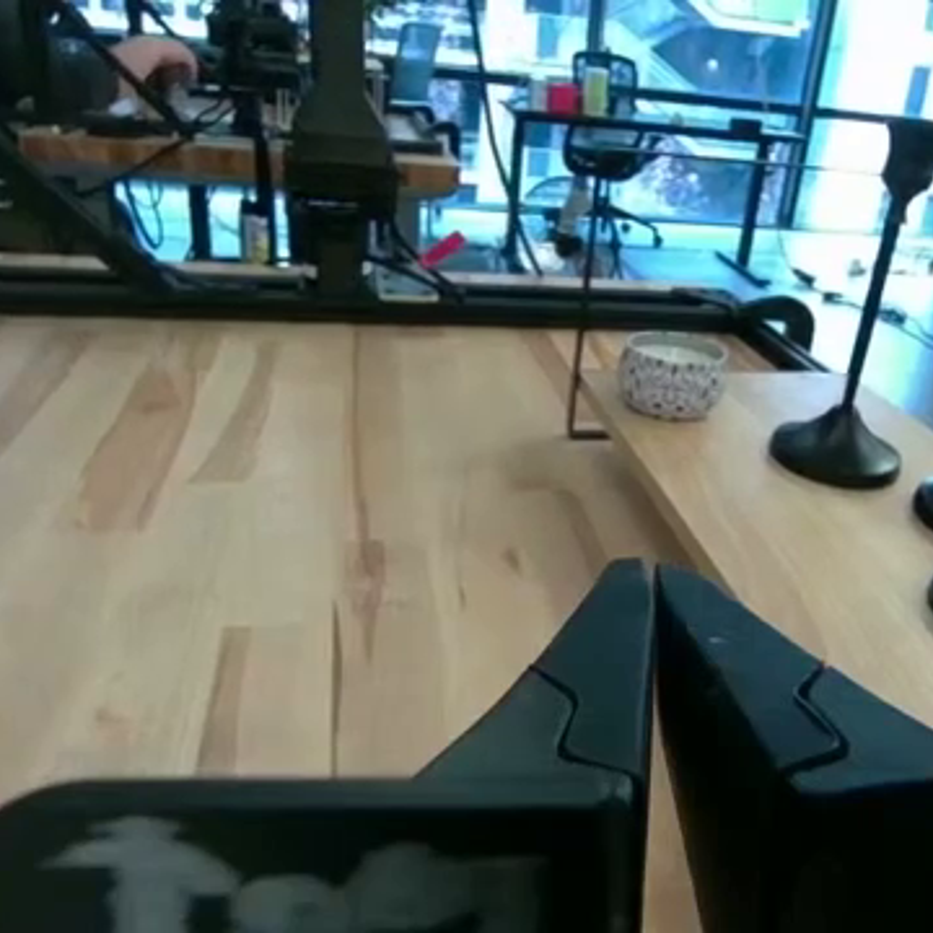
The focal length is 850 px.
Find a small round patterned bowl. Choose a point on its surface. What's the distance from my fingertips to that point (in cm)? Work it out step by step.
Where the fingertips would meet: pixel (672, 610), depth ≈ 10.9 cm
Small round patterned bowl: pixel (672, 361), depth ≈ 50.1 cm
Ahead = object depth - fingertip depth = 50.1 - 10.9 = 39.2 cm
Right of the fingertips ≈ 3.8 cm
Down from the fingertips ≈ -8.1 cm
Distance = sqrt(ahead^2 + right^2 + down^2) = sqrt(39.2^2 + 3.8^2 + (-8.1)^2) = 40.2 cm
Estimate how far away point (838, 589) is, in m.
0.34
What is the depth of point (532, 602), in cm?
38.4
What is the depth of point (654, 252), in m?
3.93
